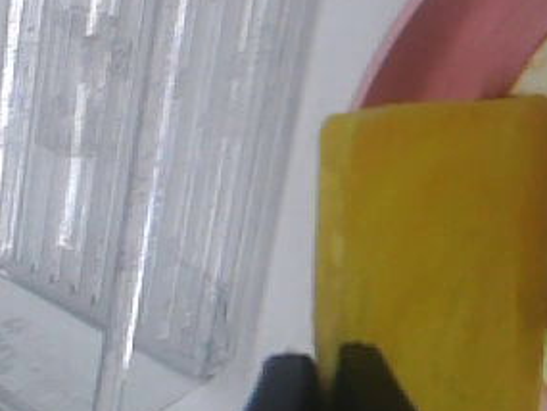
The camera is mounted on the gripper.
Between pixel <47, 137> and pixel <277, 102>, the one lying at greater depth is pixel <47, 137>.
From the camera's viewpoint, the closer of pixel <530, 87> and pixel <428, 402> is pixel <428, 402>.
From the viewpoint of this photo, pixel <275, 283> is 11.2 inches away.
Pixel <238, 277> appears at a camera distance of 11.5 inches.
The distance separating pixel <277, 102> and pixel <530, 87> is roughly 3.5 inches.
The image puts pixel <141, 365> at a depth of 12.6 inches.
